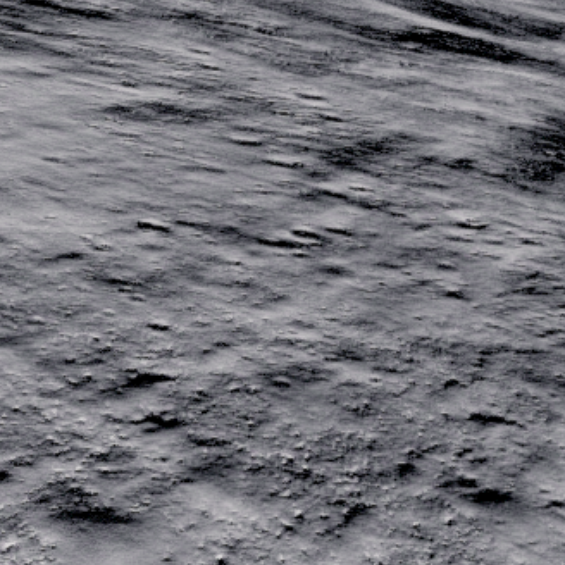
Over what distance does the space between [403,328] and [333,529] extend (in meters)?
5.95

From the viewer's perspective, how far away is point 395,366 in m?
10.9

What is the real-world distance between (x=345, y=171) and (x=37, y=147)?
9.73m

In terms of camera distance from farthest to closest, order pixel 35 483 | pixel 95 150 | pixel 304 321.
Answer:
pixel 95 150, pixel 304 321, pixel 35 483

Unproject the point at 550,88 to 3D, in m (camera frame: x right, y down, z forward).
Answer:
(18.82, -13.08, 40.09)

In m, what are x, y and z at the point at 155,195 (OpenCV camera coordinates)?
(-3.34, -2.17, 16.06)

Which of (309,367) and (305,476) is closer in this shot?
(305,476)

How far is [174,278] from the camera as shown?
1230 centimetres

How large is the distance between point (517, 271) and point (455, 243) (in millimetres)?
2014

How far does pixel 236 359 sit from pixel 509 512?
17.6 feet

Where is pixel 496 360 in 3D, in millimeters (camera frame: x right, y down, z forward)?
(4741, 1748, 11654)

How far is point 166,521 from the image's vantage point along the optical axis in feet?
22.4

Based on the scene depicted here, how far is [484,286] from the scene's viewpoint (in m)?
14.6

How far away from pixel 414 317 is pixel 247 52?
2608 centimetres

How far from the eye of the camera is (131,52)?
3027cm

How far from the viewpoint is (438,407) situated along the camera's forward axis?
991cm

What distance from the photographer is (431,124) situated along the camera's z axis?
27.6 m

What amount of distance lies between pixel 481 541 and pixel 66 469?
5955 millimetres

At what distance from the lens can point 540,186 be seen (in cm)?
2269

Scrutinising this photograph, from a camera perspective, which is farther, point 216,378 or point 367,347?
point 367,347

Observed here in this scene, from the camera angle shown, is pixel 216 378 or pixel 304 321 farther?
pixel 304 321

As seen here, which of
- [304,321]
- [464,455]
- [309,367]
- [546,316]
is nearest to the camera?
[464,455]

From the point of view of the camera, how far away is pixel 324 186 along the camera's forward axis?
1892 centimetres
